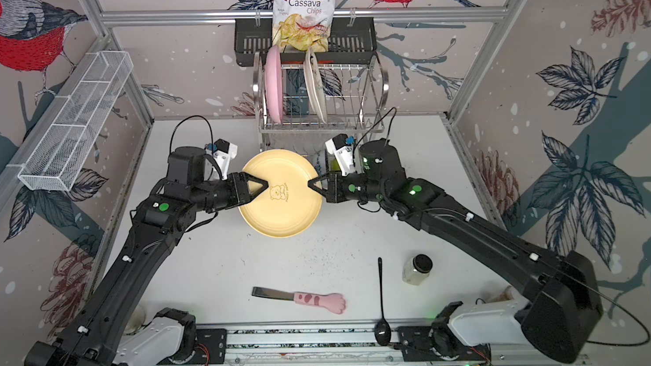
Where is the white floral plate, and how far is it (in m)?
(312, 68), 0.862 m
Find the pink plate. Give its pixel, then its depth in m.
(273, 72), 0.712 m
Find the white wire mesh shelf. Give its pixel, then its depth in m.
(71, 124), 0.788 m
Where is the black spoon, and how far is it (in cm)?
(383, 335), 76.2 cm
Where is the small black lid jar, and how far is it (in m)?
(415, 269), 0.773 m
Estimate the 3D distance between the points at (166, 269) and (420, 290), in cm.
67.7
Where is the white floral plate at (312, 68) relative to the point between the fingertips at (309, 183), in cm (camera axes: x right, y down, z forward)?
1.7, -30.0, 9.8
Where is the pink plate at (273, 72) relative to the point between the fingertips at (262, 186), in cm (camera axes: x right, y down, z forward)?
2.5, -25.7, -2.0
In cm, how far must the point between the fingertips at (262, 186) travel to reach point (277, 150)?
9.2
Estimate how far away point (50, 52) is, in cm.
78.8
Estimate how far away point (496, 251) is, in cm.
46.7
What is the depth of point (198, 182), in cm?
59.4
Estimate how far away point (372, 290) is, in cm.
82.8
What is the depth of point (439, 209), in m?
0.54
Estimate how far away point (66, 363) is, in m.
0.43
